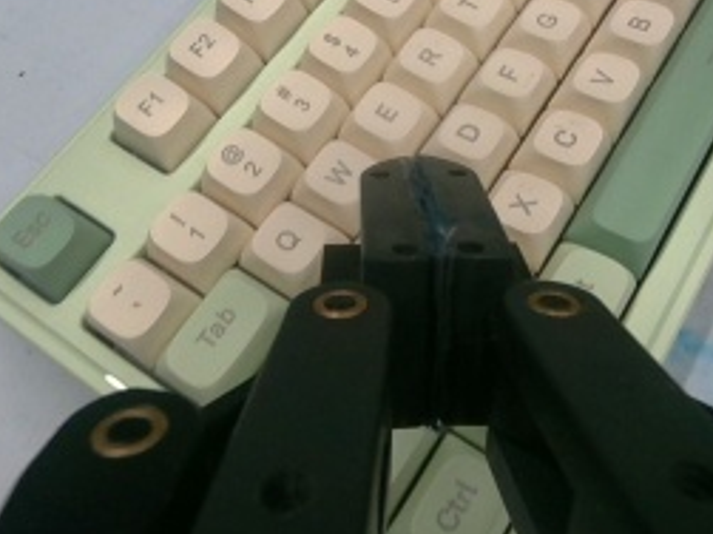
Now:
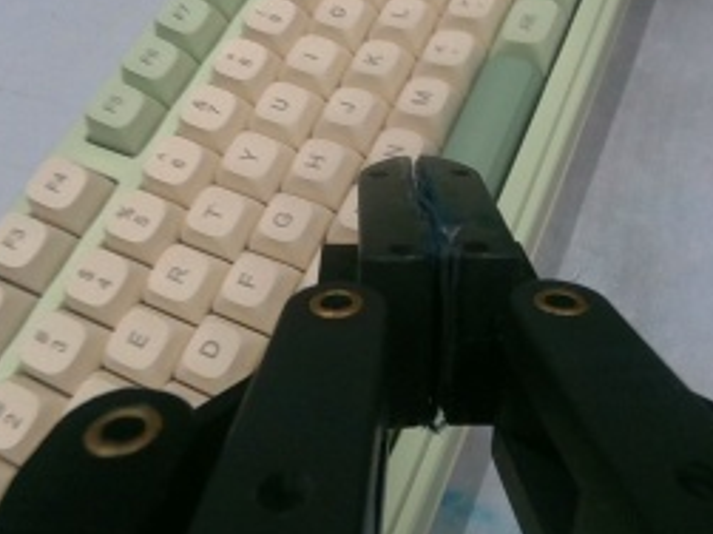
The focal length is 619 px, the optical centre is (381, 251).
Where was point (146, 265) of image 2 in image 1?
[389, 46]
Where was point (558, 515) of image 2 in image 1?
on the gripper
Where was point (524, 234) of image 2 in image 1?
out of view
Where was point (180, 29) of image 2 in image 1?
out of view
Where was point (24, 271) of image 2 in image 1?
[262, 27]
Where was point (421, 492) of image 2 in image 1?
[685, 309]
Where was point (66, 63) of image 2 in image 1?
out of view
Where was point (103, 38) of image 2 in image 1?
out of view
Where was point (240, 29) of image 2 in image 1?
out of view
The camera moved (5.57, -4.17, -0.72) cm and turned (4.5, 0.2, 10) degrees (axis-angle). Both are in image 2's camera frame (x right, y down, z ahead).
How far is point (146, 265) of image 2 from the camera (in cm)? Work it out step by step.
In image 1: (389, 46)
Lens distortion: small
Corrected for the turn = (389, 46) rotated by (-4.5, -0.2, -10) degrees = (356, 100)
Parallax in x = 356 - 146 = 210 px
Pixels from centre = 356 - 381 = -25 px
Depth = (focal length * move right - pixels from centre * move ahead) / parallax = (619 * 5.57 - (-25) * (-0.72)) / 210 = (3447.83 - 18) / 210 = 3429.83 / 210 = 16.3 cm
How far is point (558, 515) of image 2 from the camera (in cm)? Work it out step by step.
In image 1: it moves with the camera, so can't triangulate
Depth ≈ 7.1 cm
